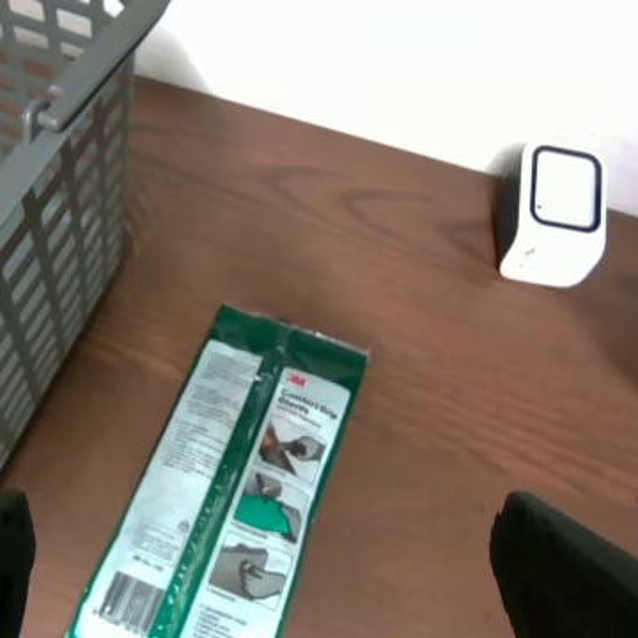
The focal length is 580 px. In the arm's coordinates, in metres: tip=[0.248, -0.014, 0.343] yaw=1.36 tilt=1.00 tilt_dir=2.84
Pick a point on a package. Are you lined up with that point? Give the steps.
Package: at (202, 560)
Spot straight below the gripper: (178, 628)
Offset right in the image: about 0.014 m
Offset up in the image: about 0.042 m
Image right, in the arm's axes = (cos(yaw), sin(yaw)) = (cos(1.36), sin(1.36)) = (0.209, 0.978)
Image up, in the arm's axes = (-sin(yaw), cos(yaw)) = (-0.978, 0.209)
Move = offset right * image right + offset up * image up = 0.014 * (0.209, 0.978) + 0.042 * (-0.978, 0.209) = (-0.038, 0.022) m
Target = tip + move = (0.248, -0.014) + (-0.038, 0.022) = (0.210, 0.008) m
Length of the move = sqrt((-0.038)^2 + 0.022^2) = 0.044 m
Lined up (within 0.02 m)? 0.044 >= 0.02, so no
